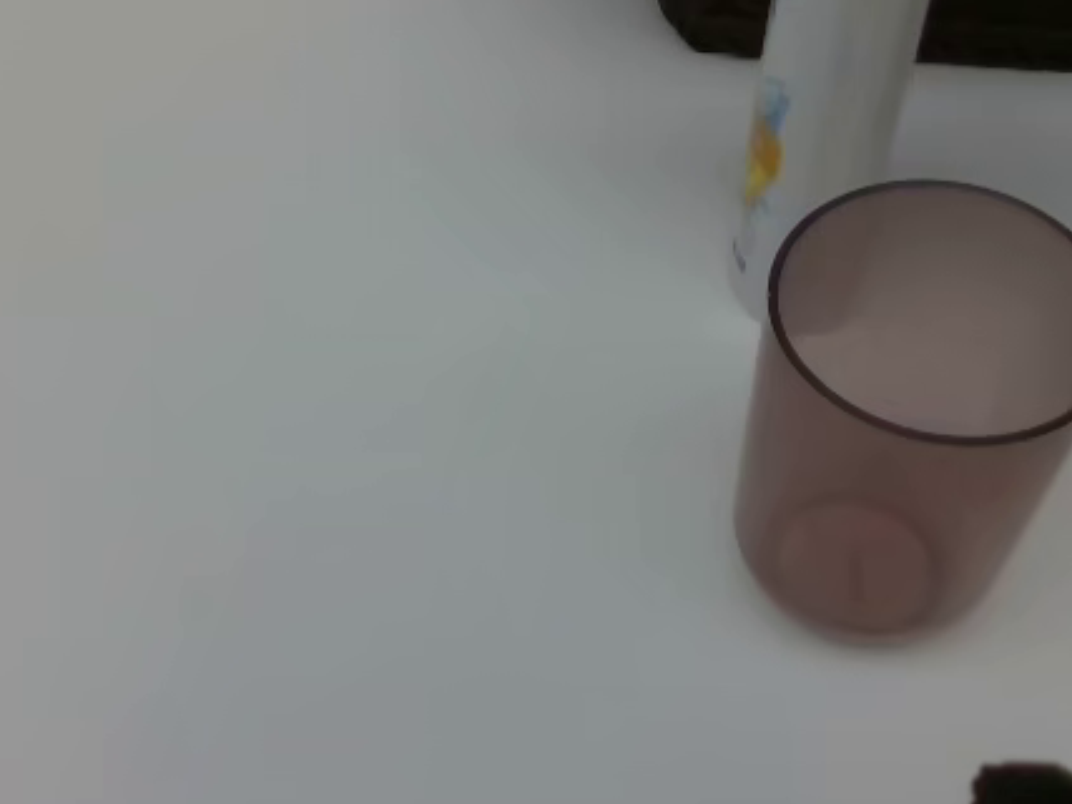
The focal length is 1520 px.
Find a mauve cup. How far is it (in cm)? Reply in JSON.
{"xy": [940, 350], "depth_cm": 36.9}
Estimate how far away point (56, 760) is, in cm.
37.4
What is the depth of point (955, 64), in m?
0.50
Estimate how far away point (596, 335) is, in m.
0.44
